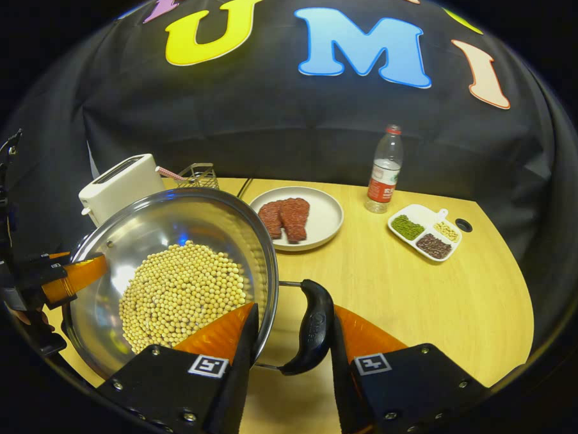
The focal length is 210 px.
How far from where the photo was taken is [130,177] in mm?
344

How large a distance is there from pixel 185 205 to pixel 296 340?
9.84 inches

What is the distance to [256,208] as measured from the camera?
0.455 m

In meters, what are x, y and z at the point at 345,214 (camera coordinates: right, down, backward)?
(0.131, -0.007, -0.459)

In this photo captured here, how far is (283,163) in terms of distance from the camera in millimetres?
562

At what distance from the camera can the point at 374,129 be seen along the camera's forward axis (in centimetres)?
44.6

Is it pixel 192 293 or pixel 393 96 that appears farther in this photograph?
pixel 393 96

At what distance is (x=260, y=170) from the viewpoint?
592 millimetres

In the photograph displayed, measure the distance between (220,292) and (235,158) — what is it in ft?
1.606

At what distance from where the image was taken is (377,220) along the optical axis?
1.420 feet

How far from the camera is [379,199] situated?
43.3 cm

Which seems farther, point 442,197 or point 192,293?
point 442,197

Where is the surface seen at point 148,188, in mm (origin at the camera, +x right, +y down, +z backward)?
(-343, -80, -412)

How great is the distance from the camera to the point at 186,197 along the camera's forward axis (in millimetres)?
227

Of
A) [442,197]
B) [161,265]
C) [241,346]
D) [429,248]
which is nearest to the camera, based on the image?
[241,346]

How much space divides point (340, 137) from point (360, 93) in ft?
0.478

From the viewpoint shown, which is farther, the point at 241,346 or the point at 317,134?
the point at 317,134

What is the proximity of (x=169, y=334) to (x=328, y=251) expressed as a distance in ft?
0.990

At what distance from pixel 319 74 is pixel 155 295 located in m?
0.584

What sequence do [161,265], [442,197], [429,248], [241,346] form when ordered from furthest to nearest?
[442,197] > [429,248] > [161,265] > [241,346]

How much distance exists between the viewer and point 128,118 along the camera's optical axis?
1.481 feet

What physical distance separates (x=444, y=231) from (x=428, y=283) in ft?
0.536

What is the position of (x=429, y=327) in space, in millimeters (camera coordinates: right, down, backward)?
(214, 189, -213)
